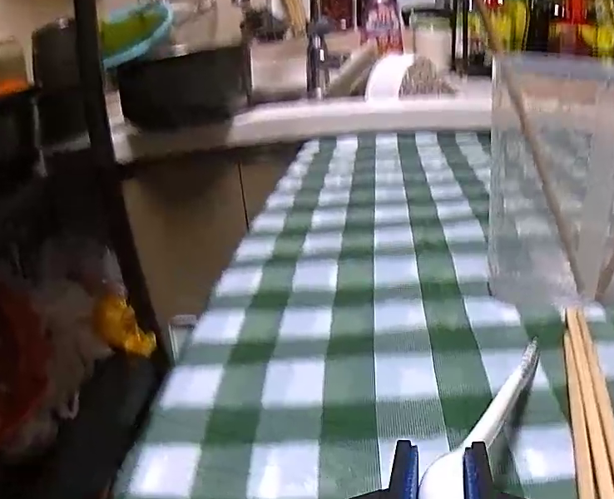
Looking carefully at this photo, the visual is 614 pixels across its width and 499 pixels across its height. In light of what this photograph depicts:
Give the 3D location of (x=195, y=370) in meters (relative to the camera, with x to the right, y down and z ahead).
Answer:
(-0.066, 0.066, 0.286)

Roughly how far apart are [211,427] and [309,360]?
69 millimetres

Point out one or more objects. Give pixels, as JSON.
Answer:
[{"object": "clear tub", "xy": [599, 185]}]

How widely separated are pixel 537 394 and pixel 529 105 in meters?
0.15

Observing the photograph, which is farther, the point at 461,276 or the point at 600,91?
the point at 461,276

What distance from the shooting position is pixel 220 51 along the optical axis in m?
0.70

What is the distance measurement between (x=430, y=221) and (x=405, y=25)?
3.168 feet

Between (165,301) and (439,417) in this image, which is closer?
(439,417)

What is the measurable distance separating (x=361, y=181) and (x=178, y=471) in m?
0.42

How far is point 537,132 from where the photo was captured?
259 millimetres

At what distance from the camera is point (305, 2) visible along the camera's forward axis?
123.1cm

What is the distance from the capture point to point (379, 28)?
1144mm

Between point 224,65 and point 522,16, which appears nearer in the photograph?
point 224,65

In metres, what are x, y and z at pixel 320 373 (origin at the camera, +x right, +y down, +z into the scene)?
(0.006, 0.065, 0.267)

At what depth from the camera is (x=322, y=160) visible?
68.2 centimetres

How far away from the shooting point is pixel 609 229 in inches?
10.64

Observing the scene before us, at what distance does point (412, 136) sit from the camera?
0.75 m

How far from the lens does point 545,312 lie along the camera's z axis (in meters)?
0.29
